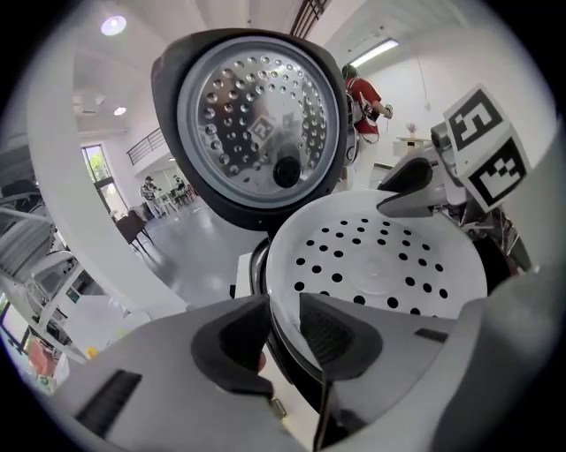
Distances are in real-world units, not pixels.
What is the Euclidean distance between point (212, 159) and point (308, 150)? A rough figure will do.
0.14 m
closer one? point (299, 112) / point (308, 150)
Point (299, 112)
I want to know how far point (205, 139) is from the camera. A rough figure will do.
0.11 m
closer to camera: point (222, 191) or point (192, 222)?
Point (222, 191)
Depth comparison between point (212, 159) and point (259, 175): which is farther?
Point (259, 175)
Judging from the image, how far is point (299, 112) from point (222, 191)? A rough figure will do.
0.15 m
